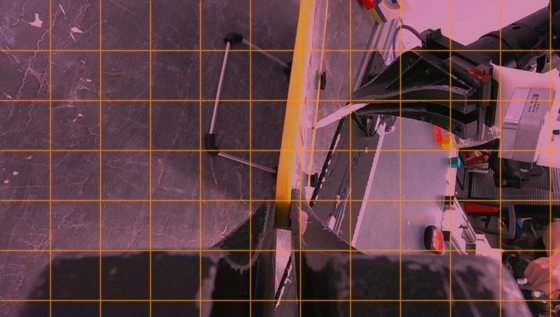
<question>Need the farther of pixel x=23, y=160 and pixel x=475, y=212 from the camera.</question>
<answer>It would be pixel x=475, y=212.</answer>
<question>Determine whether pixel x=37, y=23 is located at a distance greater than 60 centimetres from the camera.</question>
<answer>no</answer>
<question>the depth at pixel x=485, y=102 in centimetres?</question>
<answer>Approximately 24.2 centimetres.</answer>
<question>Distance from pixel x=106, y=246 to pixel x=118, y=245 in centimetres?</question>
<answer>Estimated: 0.9 centimetres.</answer>
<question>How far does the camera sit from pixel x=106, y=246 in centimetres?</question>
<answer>I'd say 24.5 centimetres.</answer>
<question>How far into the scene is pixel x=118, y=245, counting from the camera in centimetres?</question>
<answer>Looks like 25.1 centimetres.</answer>
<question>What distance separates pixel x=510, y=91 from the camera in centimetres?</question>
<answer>Roughly 22.3 centimetres.</answer>
